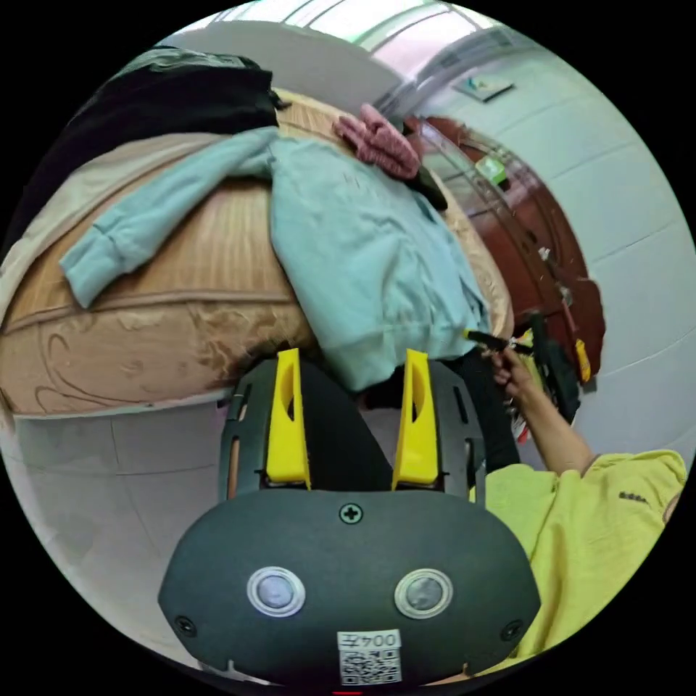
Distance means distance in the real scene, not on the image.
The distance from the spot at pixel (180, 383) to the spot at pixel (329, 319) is 9.2 in.
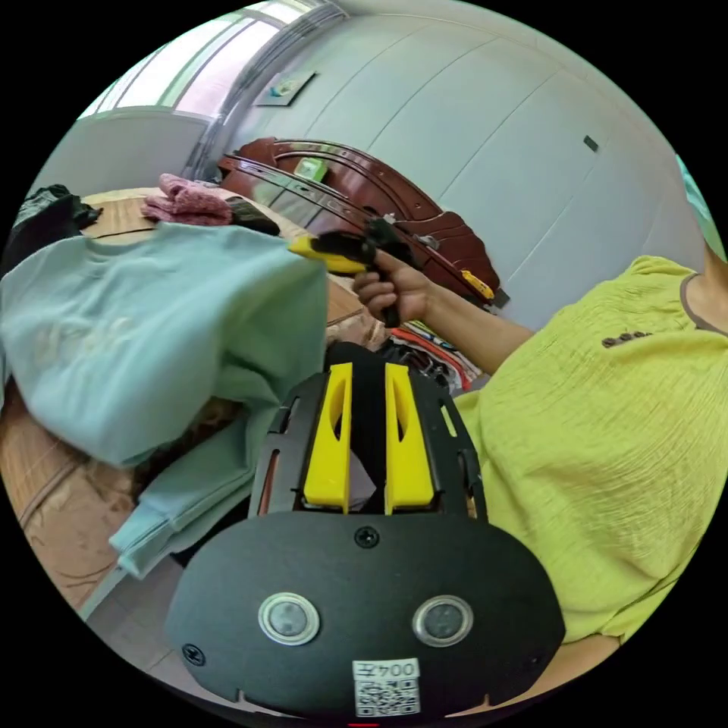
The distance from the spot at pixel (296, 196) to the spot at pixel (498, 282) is 58.7 in.
